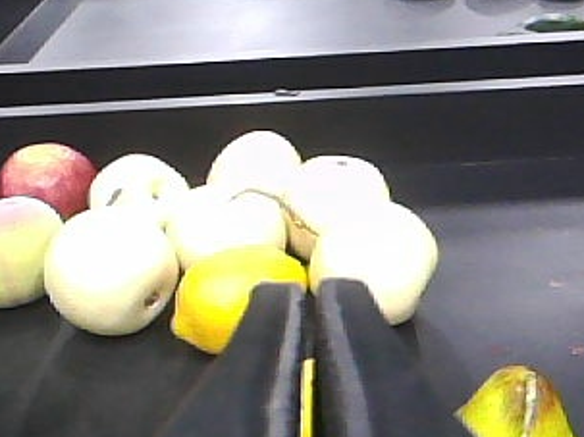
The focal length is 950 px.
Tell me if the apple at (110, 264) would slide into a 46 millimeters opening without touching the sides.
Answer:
no
